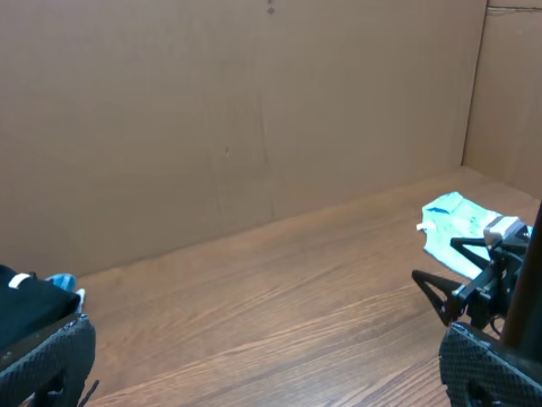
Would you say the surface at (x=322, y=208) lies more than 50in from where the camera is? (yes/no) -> No.
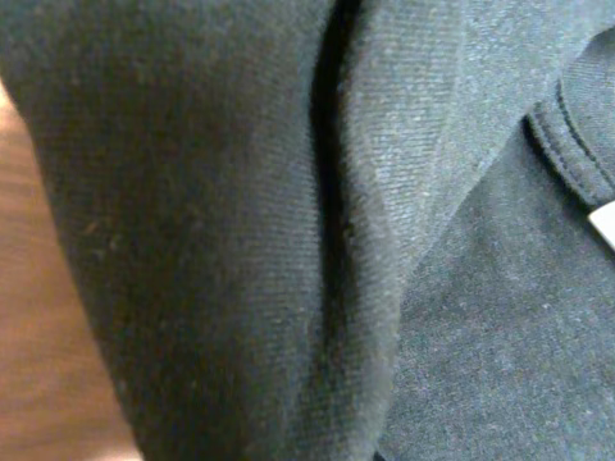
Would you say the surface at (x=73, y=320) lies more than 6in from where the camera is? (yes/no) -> No.
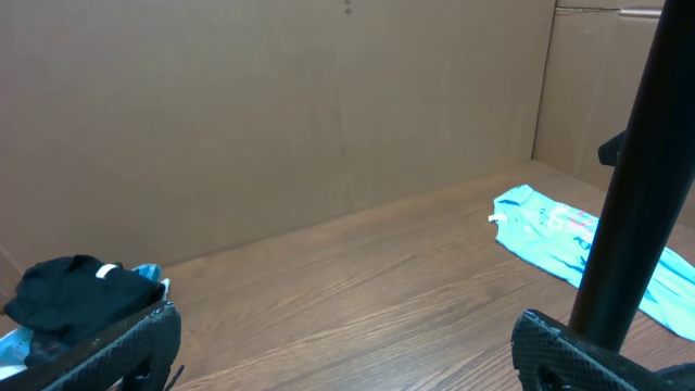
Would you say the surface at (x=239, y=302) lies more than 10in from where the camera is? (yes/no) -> Yes.
